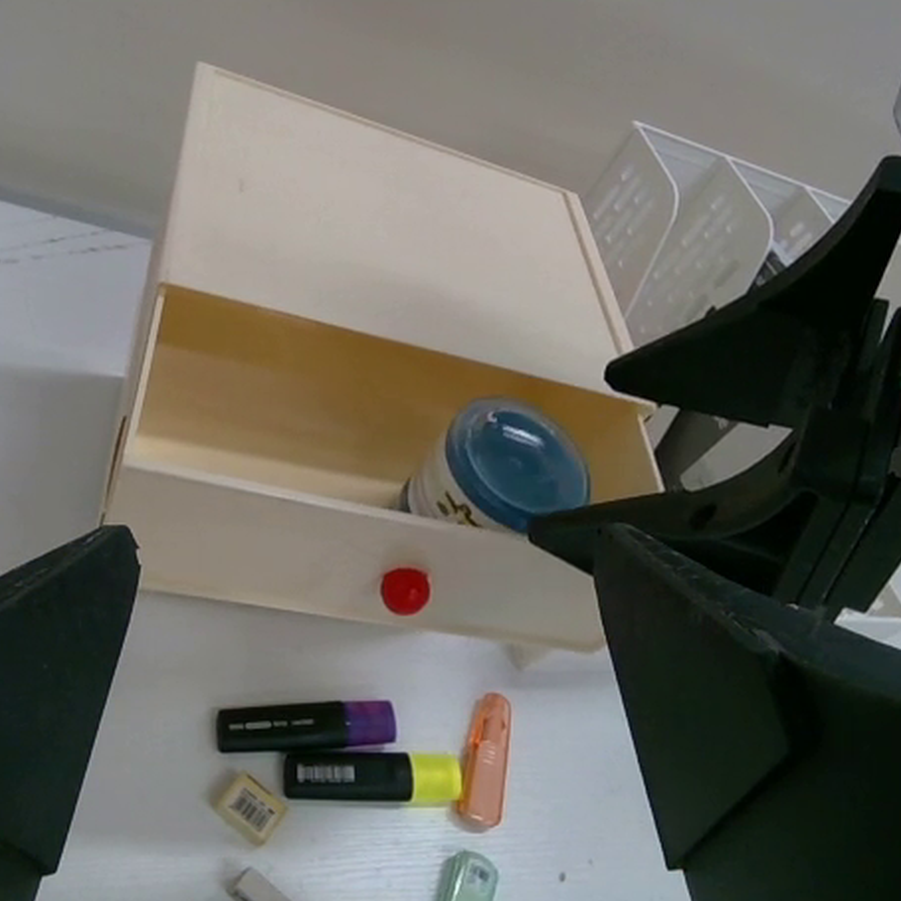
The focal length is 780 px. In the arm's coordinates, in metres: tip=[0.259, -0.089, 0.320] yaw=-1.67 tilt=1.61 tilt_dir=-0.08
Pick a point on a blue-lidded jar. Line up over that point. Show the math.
Blue-lidded jar: pixel (515, 468)
Going straight down, the gripper lands at: (125, 892)
Gap right in the picture ≈ 0.090 m
Gap up in the picture ≈ 0.106 m
Picture right, in the arm's axes = (cos(yaw), sin(yaw)) = (cos(-1.67), sin(-1.67)) = (-0.099, -0.995)
Picture up, in the arm's axes = (-sin(yaw), cos(yaw)) = (0.995, -0.099)
Move = gap right × picture right + gap up × picture up = 0.090 × (-0.099, -0.995) + 0.106 × (0.995, -0.099) = (0.097, -0.100) m
New position = tip + move = (0.259, -0.089) + (0.097, -0.100) = (0.356, -0.189) m
Distance to move = √(0.097² + (-0.100)²) = 0.139 m
Lined up to begin with (within 0.02 m)? 0.139 ≥ 0.02, so no
